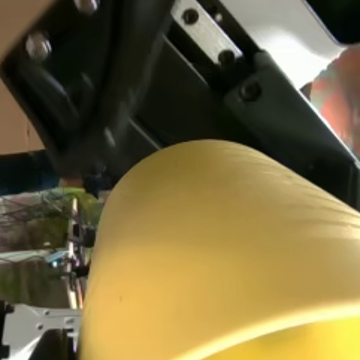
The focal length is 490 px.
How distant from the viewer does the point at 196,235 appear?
0.080m

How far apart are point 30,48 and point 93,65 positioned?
0.020m

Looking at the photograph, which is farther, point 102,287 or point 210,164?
point 210,164

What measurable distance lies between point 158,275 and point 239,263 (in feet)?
0.041

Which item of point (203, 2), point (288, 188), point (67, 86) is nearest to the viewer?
point (288, 188)

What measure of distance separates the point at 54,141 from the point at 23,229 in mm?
3053

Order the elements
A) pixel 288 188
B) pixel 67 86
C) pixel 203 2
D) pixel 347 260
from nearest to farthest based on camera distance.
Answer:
pixel 347 260, pixel 288 188, pixel 67 86, pixel 203 2

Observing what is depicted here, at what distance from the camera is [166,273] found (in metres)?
0.073

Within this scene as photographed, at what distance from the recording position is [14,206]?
3030 mm

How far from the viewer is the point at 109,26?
137mm

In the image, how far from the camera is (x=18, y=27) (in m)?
0.821

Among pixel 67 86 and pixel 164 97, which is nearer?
pixel 67 86

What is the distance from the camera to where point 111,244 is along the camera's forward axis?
9.3 cm

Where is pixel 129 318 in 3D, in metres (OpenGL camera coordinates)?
(-0.007, -0.020, -0.068)

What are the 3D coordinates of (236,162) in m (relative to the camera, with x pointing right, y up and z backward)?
(0.011, 0.004, -0.106)

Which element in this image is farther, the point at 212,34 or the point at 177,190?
the point at 212,34

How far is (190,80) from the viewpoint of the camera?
176 millimetres

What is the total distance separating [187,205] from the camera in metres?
0.091

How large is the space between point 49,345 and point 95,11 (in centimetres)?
9.8

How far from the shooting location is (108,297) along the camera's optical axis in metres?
0.076

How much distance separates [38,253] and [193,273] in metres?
2.918

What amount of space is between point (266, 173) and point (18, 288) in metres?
2.843

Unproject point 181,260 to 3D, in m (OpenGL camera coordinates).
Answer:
(0.000, -0.012, -0.074)
